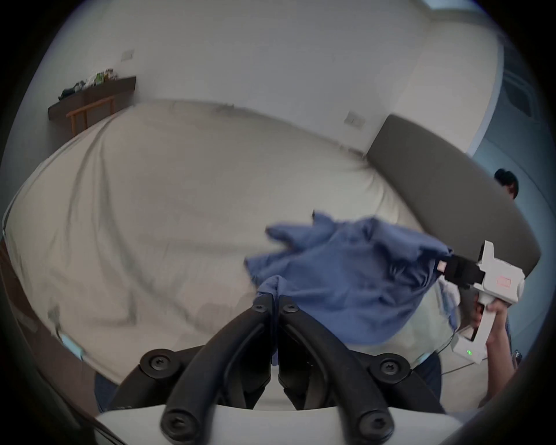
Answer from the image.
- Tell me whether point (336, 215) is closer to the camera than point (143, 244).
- No.
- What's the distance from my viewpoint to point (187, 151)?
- 43.8 cm.
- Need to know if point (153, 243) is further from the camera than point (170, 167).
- No.
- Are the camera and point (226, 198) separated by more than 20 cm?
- Yes.
